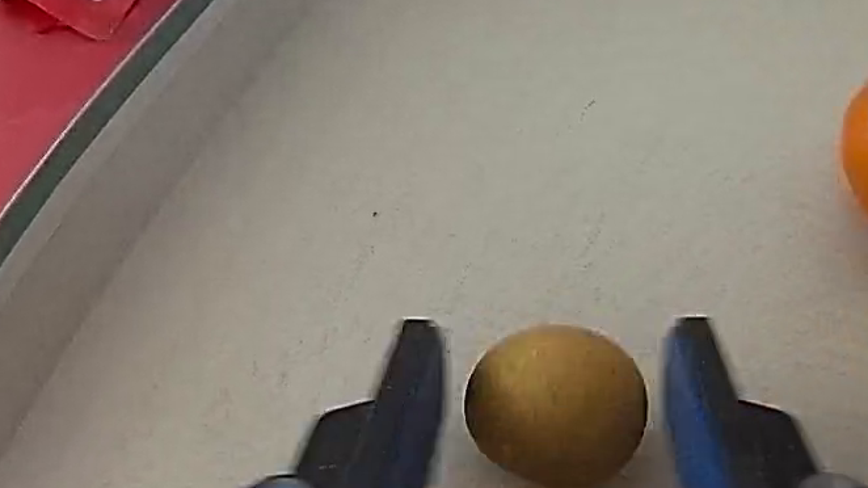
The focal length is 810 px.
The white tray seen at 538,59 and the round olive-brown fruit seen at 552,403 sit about 9.6cm from each other.
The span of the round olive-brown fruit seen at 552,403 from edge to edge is 2.7cm.
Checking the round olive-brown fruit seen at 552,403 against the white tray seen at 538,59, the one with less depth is the round olive-brown fruit.
